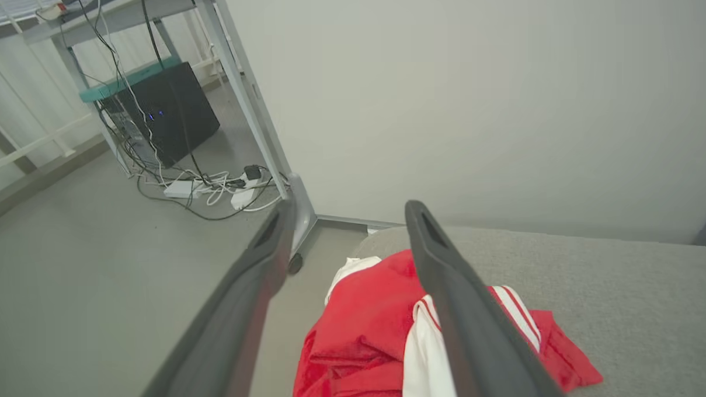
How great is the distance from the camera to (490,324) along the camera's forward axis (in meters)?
0.06

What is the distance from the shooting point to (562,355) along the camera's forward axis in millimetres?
242

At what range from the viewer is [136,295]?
118.5 centimetres

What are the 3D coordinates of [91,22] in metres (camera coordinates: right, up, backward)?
(-0.947, 0.636, -0.972)

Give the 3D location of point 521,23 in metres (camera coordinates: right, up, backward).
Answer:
(0.275, 0.285, -0.441)

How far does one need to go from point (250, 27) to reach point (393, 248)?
0.59 meters

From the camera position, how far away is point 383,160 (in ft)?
2.45

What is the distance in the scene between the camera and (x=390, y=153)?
723 mm

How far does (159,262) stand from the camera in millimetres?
1332

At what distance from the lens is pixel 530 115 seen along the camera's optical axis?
530 mm

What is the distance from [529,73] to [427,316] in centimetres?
47.8

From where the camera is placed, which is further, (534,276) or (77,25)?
(77,25)

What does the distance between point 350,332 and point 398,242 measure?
17.9cm

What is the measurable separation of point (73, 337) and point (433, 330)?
135.5cm

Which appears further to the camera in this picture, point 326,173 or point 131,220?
point 131,220

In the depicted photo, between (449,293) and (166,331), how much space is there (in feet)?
4.05

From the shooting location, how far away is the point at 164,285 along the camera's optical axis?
47.88 inches

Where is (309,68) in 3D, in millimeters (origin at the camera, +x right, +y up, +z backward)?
(-101, 299, -647)

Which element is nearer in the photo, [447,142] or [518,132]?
[518,132]

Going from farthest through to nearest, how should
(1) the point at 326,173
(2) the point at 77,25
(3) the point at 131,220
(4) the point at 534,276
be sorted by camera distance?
(3) the point at 131,220, (2) the point at 77,25, (1) the point at 326,173, (4) the point at 534,276

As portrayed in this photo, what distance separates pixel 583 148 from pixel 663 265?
31.1 centimetres

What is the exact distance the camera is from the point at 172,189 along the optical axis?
1.75 meters

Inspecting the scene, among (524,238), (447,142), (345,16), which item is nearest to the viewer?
(524,238)
